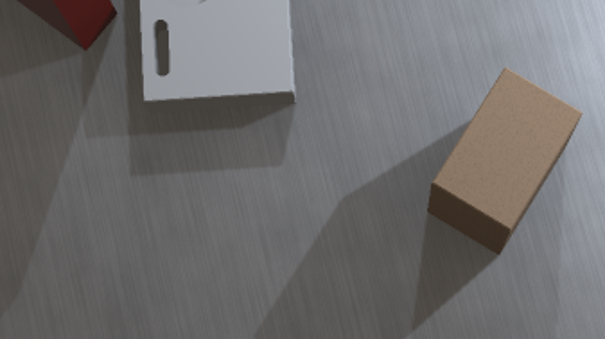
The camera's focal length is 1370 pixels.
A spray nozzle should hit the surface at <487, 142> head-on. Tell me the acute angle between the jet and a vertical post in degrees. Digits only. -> 0
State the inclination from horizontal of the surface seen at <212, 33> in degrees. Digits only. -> 0
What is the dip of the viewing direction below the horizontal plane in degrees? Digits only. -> 75
